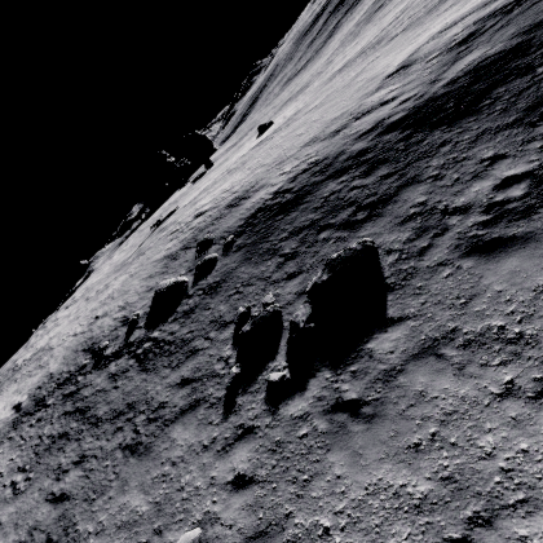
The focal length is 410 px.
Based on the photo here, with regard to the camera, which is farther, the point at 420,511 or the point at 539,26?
the point at 539,26

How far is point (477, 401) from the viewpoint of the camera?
5855 millimetres

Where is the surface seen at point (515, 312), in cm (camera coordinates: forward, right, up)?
(649, 398, -67)

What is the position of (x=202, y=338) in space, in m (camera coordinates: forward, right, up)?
(12.49, -2.05, -2.02)

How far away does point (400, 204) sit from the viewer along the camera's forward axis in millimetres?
10799

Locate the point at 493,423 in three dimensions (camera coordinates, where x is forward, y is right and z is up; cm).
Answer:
(548, 309, -211)

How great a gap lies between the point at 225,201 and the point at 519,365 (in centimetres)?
1707

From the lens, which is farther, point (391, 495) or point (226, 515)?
point (226, 515)

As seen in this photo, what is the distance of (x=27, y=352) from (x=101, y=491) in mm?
22769

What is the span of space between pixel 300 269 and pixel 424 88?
8638 millimetres

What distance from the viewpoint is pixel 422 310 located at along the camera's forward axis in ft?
25.6

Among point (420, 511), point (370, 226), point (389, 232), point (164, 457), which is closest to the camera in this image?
point (420, 511)

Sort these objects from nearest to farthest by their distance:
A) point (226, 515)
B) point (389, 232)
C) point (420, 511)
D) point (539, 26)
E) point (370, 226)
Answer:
point (420, 511)
point (226, 515)
point (389, 232)
point (370, 226)
point (539, 26)

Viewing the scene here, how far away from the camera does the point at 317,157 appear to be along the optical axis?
56.2ft

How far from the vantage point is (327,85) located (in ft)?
101

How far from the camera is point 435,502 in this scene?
17.2 feet

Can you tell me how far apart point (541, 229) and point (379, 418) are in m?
4.49

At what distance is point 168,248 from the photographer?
21.5 m

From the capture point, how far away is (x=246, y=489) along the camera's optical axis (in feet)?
24.2

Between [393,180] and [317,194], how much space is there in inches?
128

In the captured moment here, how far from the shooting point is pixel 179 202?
148 feet

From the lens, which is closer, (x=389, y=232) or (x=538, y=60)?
(x=389, y=232)

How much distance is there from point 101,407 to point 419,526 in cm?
1081
